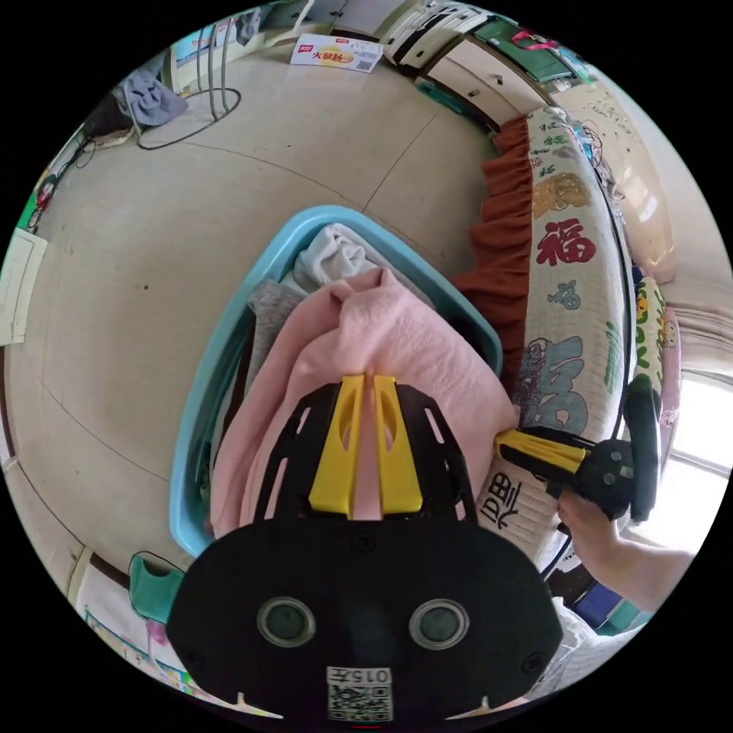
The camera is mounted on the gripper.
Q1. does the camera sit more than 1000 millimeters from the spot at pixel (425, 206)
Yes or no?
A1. no

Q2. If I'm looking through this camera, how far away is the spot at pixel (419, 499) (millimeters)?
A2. 61 millimeters

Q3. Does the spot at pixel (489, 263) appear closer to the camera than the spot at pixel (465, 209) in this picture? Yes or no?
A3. yes

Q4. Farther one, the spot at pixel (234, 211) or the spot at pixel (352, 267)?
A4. the spot at pixel (234, 211)

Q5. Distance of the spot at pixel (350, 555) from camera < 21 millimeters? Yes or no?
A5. no

